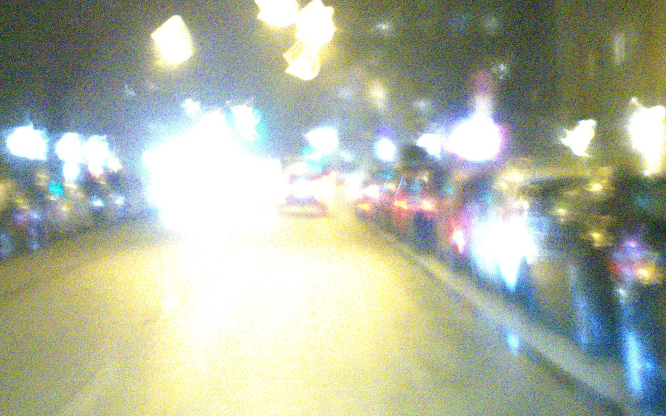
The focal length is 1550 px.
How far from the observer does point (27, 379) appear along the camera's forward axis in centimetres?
1118

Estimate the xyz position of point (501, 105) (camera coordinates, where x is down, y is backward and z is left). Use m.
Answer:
(-2.54, -38.75, -4.19)

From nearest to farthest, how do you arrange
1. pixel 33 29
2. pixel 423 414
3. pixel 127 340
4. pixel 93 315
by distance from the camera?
pixel 423 414 → pixel 127 340 → pixel 93 315 → pixel 33 29

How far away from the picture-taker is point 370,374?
11.4 metres

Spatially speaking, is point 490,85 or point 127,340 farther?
point 490,85

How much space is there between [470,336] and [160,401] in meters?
4.67

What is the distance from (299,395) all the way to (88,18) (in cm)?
5615

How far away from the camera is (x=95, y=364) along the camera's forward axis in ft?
38.7

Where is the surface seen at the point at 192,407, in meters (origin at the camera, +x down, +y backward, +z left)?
(1.24, -9.73, 0.88)

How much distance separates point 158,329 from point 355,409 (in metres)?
5.10

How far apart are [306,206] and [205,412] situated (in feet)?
142

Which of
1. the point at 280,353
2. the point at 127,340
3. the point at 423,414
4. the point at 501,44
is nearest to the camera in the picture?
the point at 423,414

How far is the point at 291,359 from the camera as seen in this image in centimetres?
1239

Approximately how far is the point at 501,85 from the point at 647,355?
29498mm

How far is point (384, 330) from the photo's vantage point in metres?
13.9

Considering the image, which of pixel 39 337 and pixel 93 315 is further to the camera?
pixel 93 315

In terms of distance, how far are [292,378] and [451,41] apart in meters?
28.3

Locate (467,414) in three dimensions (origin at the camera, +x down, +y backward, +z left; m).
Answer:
(1.25, -9.46, -0.82)

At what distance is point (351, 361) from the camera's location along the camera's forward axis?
1210 cm

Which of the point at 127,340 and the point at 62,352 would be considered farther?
the point at 127,340

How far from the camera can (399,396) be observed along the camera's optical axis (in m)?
10.3

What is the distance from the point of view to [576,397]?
1014 cm

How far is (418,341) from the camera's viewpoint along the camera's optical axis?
538 inches
